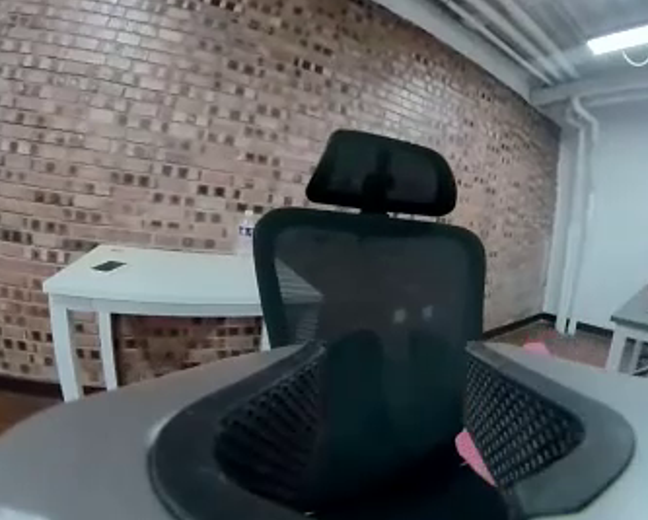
closest to lens, the spot at pixel [510, 67] or the spot at pixel [399, 289]:
The spot at pixel [399, 289].
the spot at pixel [355, 30]/the chair at [368, 279] closer to camera:
The chair at [368, 279].
the spot at pixel [125, 147] distance from lens:
1.10 metres.
d(the chair at [368, 279], the spot at pixel [399, 289]):
0.07 metres.
distance camera to the spot at pixel [592, 248]:
2.15 metres.
the spot at pixel [641, 189] vs the spot at pixel [181, 172] nearer:
The spot at pixel [181, 172].
